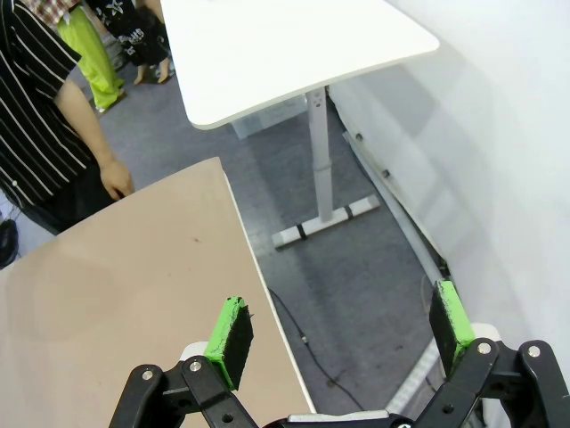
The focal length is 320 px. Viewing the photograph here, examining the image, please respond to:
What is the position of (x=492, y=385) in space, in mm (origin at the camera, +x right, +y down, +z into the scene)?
(66, 50, 76)

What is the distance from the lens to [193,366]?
0.296ft

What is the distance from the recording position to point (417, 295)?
3.804 ft

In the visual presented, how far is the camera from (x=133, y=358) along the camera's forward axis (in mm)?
398

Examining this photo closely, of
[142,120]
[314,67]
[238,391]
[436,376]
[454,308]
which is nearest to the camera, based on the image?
[454,308]

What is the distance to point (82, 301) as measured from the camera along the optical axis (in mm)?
450

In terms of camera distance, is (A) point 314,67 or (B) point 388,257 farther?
(B) point 388,257

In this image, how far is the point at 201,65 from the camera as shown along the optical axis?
0.660 m

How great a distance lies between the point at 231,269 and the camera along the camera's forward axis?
44.1cm

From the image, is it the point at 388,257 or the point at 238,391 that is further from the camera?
the point at 388,257

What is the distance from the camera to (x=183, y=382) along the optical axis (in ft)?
0.287

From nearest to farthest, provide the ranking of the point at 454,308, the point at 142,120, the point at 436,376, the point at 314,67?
the point at 454,308 < the point at 314,67 < the point at 436,376 < the point at 142,120

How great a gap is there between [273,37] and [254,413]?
74.4 cm

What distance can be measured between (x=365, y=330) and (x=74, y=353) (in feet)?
3.215

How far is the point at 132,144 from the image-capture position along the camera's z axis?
1.952m

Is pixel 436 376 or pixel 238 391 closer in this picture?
pixel 238 391

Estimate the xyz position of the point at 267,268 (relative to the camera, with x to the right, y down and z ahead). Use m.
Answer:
(-0.052, 0.183, 1.303)

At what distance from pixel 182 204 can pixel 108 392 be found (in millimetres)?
315

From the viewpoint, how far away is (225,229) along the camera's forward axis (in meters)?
0.471

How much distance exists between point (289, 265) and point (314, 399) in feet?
1.743

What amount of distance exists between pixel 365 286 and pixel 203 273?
896mm

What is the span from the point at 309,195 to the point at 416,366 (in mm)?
845

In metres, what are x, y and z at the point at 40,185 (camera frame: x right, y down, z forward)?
(-0.508, -0.081, 0.551)
